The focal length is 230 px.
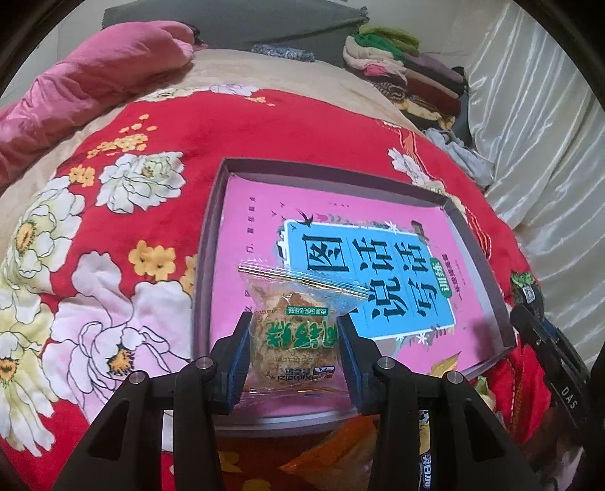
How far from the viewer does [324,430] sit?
0.099m

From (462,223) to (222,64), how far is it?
3.236 ft

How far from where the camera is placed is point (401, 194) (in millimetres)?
269

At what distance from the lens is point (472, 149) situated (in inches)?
46.93

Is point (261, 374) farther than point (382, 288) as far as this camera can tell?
No

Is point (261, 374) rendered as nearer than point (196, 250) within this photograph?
Yes

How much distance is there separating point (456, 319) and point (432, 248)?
0.296 ft

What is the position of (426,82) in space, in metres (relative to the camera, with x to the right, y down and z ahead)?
(0.907, -1.238, 1.104)

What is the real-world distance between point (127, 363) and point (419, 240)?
30.4cm

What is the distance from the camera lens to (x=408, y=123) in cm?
63.3

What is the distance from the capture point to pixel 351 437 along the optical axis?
0.082m

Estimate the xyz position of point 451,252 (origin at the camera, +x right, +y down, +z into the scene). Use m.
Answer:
(0.192, -0.007, 0.247)

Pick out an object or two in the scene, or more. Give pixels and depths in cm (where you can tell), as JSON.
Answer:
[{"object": "shallow grey tray", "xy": [212, 242], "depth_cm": 16.7}, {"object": "clear-wrapped golden pastry packet", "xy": [291, 332]}]

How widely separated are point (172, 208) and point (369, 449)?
0.221 m

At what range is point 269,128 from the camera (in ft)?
1.047

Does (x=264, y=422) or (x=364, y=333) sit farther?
(x=364, y=333)

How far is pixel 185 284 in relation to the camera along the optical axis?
0.154 m

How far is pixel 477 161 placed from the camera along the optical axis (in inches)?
39.58
